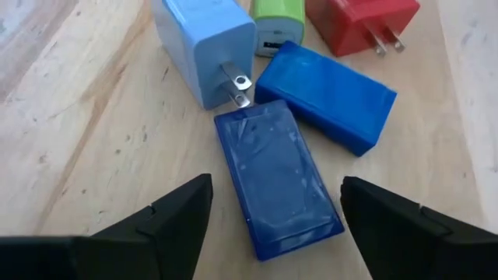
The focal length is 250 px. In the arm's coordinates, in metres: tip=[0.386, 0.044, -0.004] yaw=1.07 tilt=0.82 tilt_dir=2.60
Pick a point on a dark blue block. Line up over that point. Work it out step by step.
Dark blue block: at (277, 176)
Going straight down, the gripper lands at: (274, 183)
Gap right in the picture: about 0.000 m
Gap up in the picture: about -0.001 m
Picture right, in the arm's axes = (cos(yaw), sin(yaw)) = (cos(1.07), sin(1.07)) = (0.480, 0.877)
Picture up, in the arm's axes = (-sin(yaw), cos(yaw)) = (-0.877, 0.480)
Move = gap right * picture right + gap up * picture up = 0.000 * (0.480, 0.877) + (-0.001) * (-0.877, 0.480) = (0.001, 0.000) m
Goal = tip + move = (0.386, 0.044) + (0.001, 0.000) = (0.387, 0.044) m
Length of the move = sqrt(0.001^2 + 0.000^2) = 0.001 m
Already lined up (within 0.02 m)? 0.001 < 0.02, so yes
